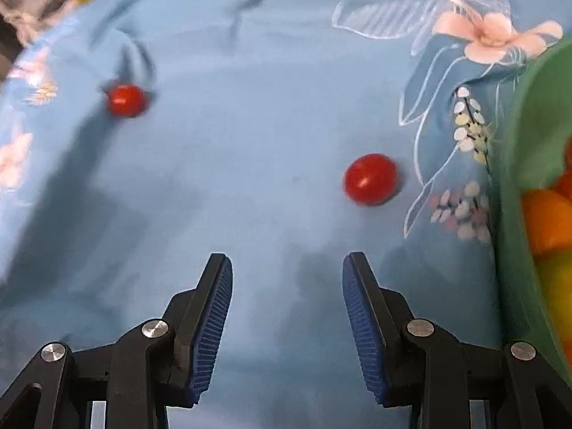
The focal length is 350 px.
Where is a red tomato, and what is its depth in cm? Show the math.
Location: (370, 182)
Edges: (344, 179), (397, 179)
Apparent size = 397 - 344 = 53 px
Real size ≈ 2.8 cm
Distance = focal length × real size / apparent size = 350 × 2.8 / 53 = 18.5 cm
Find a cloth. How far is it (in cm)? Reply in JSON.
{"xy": [296, 27], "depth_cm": 26.4}
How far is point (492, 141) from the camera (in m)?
0.156
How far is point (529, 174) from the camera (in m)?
0.146
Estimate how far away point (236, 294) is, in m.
0.173
